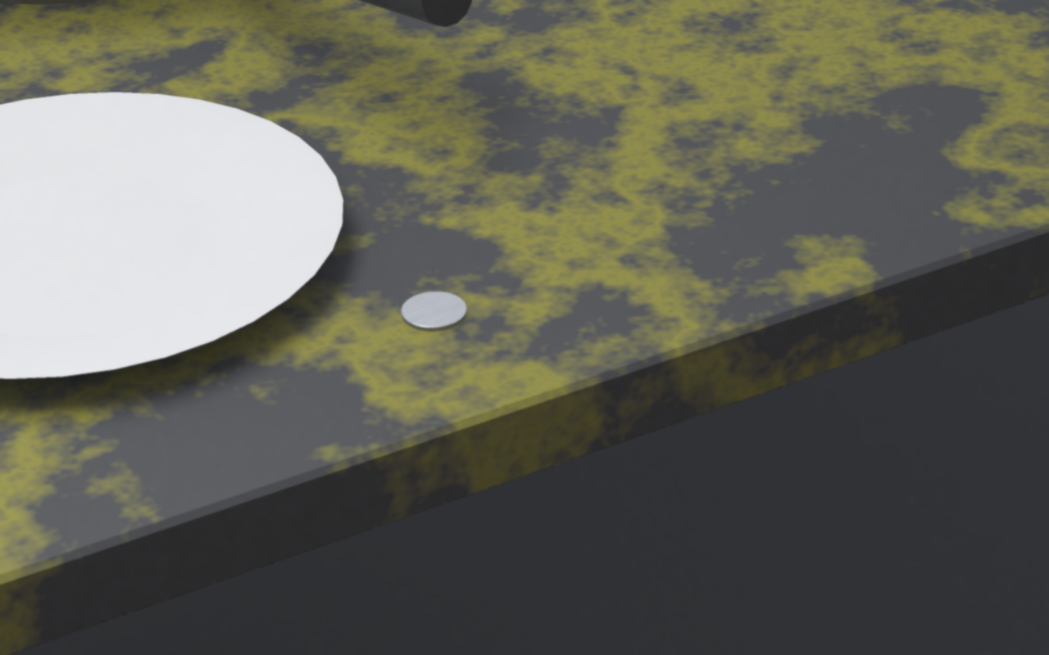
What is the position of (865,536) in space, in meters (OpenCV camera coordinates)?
(0.278, 0.171, 2.284)

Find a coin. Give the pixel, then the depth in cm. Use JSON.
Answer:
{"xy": [433, 311], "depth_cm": 93.0}

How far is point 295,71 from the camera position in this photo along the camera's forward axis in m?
1.081

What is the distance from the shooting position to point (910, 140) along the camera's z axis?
1022 mm

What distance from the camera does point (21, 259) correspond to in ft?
3.153

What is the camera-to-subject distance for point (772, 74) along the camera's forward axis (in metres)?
1.069

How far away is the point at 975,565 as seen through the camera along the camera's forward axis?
2248 mm

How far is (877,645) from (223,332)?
1344 millimetres

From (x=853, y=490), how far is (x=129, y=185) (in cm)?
141.2

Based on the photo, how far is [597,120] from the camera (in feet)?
3.416

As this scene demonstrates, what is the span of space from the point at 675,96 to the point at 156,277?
8.77 inches

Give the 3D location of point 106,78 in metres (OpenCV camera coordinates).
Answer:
(-0.162, -0.097, 1.081)

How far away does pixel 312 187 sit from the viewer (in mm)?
977

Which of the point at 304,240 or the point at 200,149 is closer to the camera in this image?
the point at 304,240

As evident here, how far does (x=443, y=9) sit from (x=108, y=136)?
135mm

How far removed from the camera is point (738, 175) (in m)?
1.004

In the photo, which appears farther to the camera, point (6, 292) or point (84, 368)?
point (6, 292)

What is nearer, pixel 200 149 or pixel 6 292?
pixel 6 292
